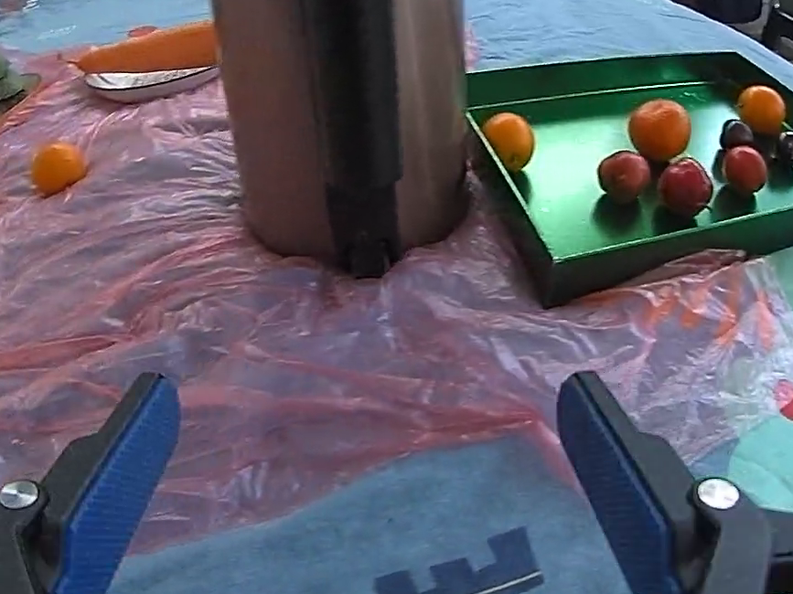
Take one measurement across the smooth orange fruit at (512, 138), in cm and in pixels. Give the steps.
Actual size ≈ 3.7 cm
Endpoints: (496, 114), (528, 162)
Size in pixels = √((528 − 496)² + (162 − 114)²) = 58 px
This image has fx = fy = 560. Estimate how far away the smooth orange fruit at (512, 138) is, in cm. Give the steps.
Distance = focal length × actual size / size in pixels = 560 × 3.7 / 58 = 35.7 cm
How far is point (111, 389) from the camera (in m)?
0.244
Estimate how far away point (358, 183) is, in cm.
21.5
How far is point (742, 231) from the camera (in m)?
0.265
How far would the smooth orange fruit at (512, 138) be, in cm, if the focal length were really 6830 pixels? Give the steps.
Distance = focal length × actual size / size in pixels = 6830 × 3.7 / 58 = 435.7 cm
